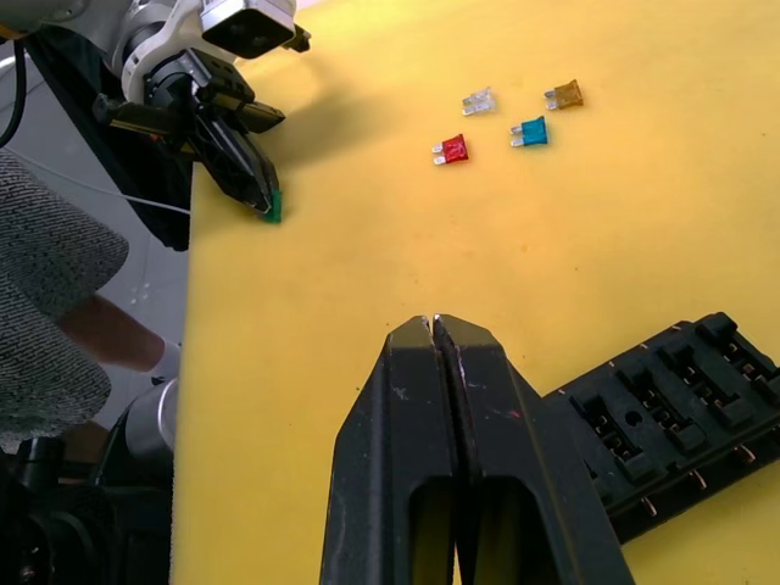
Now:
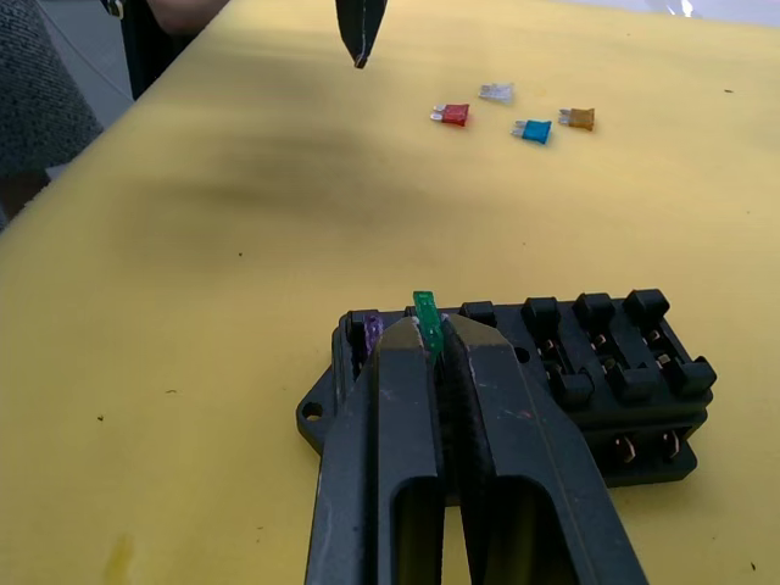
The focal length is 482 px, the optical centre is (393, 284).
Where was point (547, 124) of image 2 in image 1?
[541, 120]
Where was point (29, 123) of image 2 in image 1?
[64, 266]
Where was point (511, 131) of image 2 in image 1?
[511, 143]
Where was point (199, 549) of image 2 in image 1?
out of view
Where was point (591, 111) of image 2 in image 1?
[574, 83]
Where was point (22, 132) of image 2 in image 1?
[62, 276]
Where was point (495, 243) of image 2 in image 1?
[552, 282]
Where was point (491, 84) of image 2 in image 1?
[470, 96]
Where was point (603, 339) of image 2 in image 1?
[692, 371]
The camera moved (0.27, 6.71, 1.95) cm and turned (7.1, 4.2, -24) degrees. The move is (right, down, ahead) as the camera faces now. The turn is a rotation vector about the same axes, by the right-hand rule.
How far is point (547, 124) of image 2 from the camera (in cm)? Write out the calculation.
In image 1: (541, 120)
Lens distortion: small
With the camera's turn undone = (541, 120) rotated by (-7.1, -4.2, 24) degrees = (540, 248)
Disparity in y = 248 - 124 = 124 px
Pixels from centre = 248 - 284 = -36 px
Depth = (focal length × move down - pixels from centre × move ahead) / disparity = (482 × 6.71 - (-36) × 1.95) / 124 = (3234.22 - (-70.2)) / 124 = 3304.42 / 124 = 26.6 cm
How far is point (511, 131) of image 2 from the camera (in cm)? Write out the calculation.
In image 1: (511, 143)
Lens distortion: small
With the camera's turn undone = (511, 143) rotated by (-7.1, -4.2, 24) degrees = (506, 256)
Disparity in y = 256 - 131 = 125 px
Pixels from centre = 256 - 284 = -28 px
Depth = (focal length × move down - pixels from centre × move ahead) / disparity = (482 × 6.71 - (-28) × 1.95) / 125 = (3234.22 - (-54.6)) / 125 = 3288.82 / 125 = 26.3 cm
